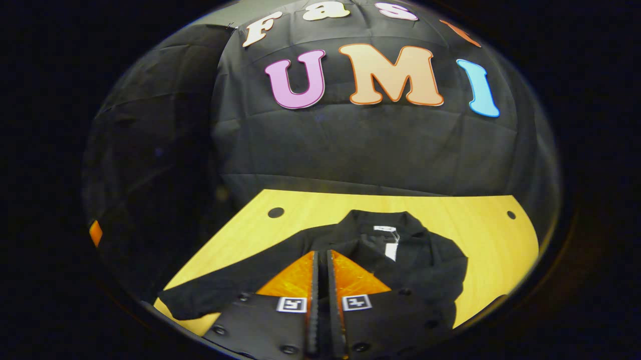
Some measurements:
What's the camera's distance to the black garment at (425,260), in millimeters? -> 261 millimetres
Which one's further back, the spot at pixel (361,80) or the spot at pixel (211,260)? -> the spot at pixel (361,80)
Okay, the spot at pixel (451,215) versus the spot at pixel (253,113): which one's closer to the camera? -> the spot at pixel (451,215)
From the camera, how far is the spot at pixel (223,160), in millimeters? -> 881 millimetres
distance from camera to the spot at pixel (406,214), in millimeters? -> 391 millimetres
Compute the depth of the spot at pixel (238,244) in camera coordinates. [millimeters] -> 378 millimetres
